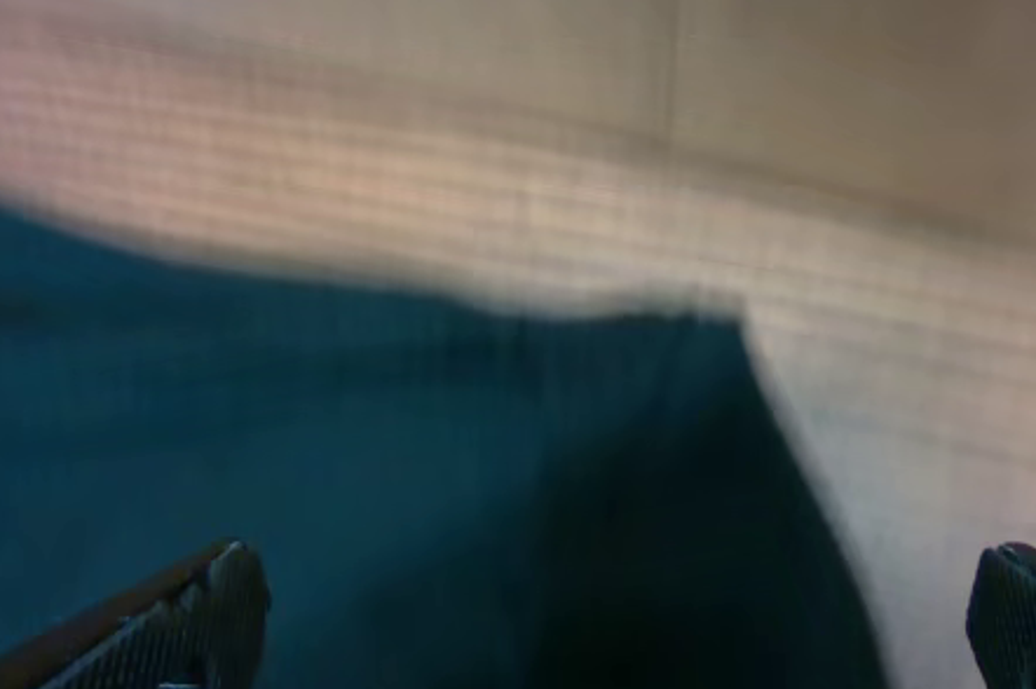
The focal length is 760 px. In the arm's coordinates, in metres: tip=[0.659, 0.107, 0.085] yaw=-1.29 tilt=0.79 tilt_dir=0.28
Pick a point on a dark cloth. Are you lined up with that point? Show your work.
Dark cloth: at (507, 483)
Spot straight below the gripper: (614, 585)
Offset right in the image ≈ -0.026 m
Offset up in the image ≈ 0.023 m
Image right, in the arm's axes = (cos(yaw), sin(yaw)) = (cos(-1.29), sin(-1.29)) = (0.277, -0.961)
Image up, in the arm's axes = (-sin(yaw), cos(yaw)) = (0.961, 0.277)
Move = offset right × image right + offset up × image up = -0.026 × (0.277, -0.961) + 0.023 × (0.961, 0.277) = (0.015, 0.031) m
Target = tip + move = (0.659, 0.107) + (0.015, 0.031) = (0.674, 0.138) m
Length of the move = √(0.015² + 0.031²) = 0.034 m
Lined up (within 0.02 m)? 0.034 ≥ 0.02, so no
